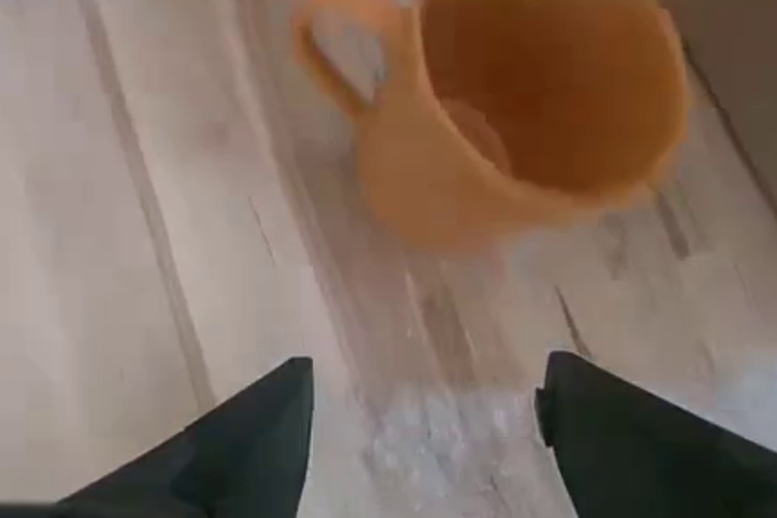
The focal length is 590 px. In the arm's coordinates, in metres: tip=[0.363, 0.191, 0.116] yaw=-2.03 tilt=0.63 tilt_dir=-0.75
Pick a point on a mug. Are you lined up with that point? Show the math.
Mug: at (520, 123)
Going straight down, the gripper lands at: (333, 397)
Error right in the picture: about 0.072 m
Error up in the picture: about 0.111 m
Picture right, in the arm's axes = (cos(yaw), sin(yaw)) = (cos(-2.03), sin(-2.03)) = (-0.443, -0.896)
Picture up, in the arm's axes = (-sin(yaw), cos(yaw)) = (0.896, -0.443)
Move = error right * picture right + error up * picture up = 0.072 * (-0.443, -0.896) + 0.111 * (0.896, -0.443) = (0.068, -0.114) m
Target = tip + move = (0.363, 0.191) + (0.068, -0.114) = (0.431, 0.077) m
Distance to move = sqrt(0.068^2 + (-0.114)^2) = 0.133 m
Lined up (within 0.02 m)? 0.133 >= 0.02, so no
